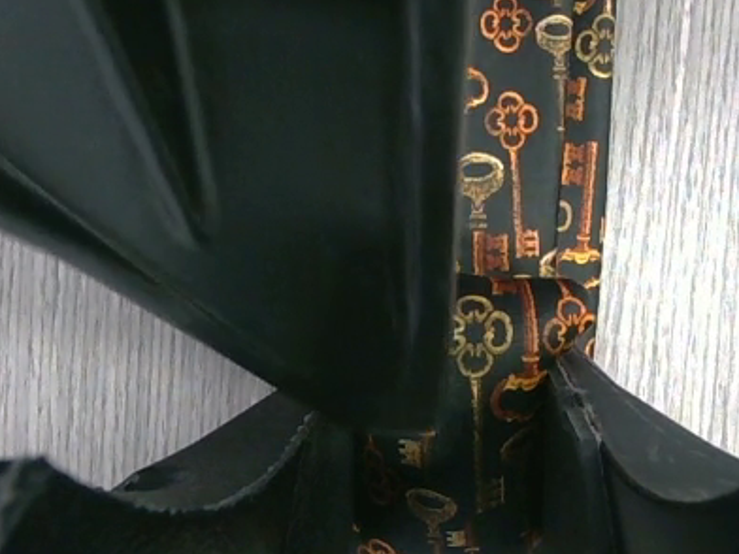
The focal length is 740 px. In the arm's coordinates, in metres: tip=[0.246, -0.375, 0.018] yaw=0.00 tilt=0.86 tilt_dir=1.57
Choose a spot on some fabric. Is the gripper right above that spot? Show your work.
Fabric: at (447, 498)
Where the gripper would land: (456, 339)
Gap right in the image ≈ -0.001 m
Gap up in the image ≈ -0.026 m
Image right, in the arm's axes = (cos(yaw), sin(yaw)) = (cos(0.00), sin(0.00)) = (1.000, 0.000)
Image up, in the arm's axes = (-sin(yaw), cos(yaw)) = (0.000, 1.000)
Move = gap right * image right + gap up * image up = -0.001 * (1.000, 0.000) + (-0.026) * (0.000, 1.000) = (-0.001, -0.026) m
New position = tip + move = (0.246, -0.375) + (-0.001, -0.026) = (0.245, -0.401) m
Length of the move = sqrt((-0.001)^2 + (-0.026)^2) = 0.026 m
Lined up (within 0.02 m)? 0.026 >= 0.02, so no
